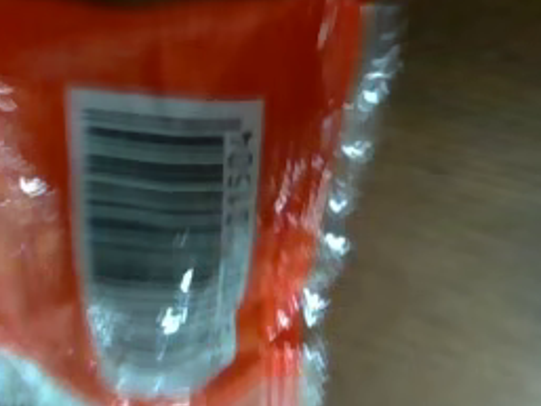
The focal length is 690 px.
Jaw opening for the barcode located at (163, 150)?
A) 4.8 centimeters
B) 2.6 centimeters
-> B
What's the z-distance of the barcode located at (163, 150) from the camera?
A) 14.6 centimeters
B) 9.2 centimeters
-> B
